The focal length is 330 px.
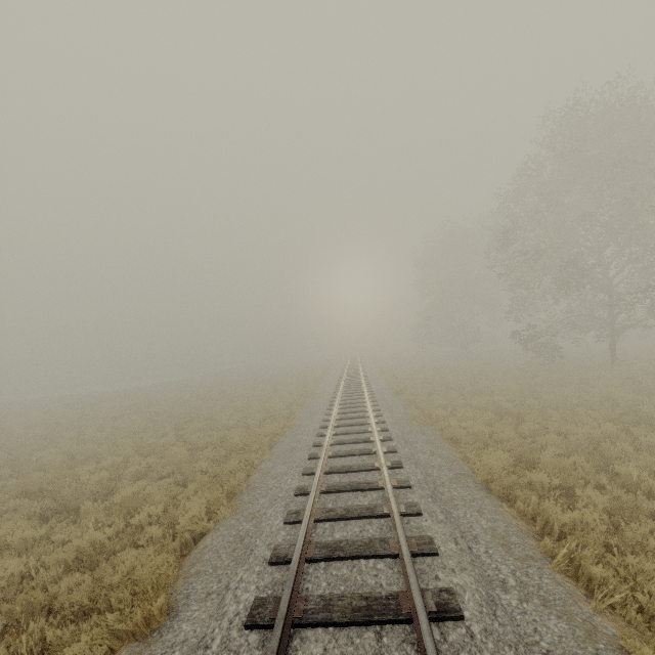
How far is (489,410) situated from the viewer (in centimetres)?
1358

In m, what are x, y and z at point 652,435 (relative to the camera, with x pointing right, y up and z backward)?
(8.91, -2.96, -8.98)

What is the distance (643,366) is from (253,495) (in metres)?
24.0

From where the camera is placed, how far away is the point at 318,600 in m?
4.05

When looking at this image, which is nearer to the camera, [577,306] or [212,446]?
[212,446]

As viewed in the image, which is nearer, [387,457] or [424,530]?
[424,530]

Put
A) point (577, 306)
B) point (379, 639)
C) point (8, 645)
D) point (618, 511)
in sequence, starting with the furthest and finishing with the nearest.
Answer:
point (577, 306) > point (618, 511) > point (8, 645) > point (379, 639)

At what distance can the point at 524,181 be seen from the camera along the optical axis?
77.4 ft

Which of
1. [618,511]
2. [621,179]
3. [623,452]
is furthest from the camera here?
[621,179]

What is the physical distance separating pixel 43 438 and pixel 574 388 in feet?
88.6

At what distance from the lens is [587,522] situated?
552 centimetres

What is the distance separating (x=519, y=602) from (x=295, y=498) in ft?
13.9

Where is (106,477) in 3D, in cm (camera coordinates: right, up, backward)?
(-744, -506, -1105)

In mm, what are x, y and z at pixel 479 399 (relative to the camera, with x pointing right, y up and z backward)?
(6881, -3267, -14828)

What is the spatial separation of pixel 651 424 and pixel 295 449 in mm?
11029

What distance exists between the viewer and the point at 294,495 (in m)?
7.02

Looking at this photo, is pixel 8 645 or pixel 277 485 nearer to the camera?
pixel 8 645

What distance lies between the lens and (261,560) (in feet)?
16.5

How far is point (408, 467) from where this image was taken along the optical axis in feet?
26.1

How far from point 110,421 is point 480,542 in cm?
2168

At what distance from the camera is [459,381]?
2173 cm

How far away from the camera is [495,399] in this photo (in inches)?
608
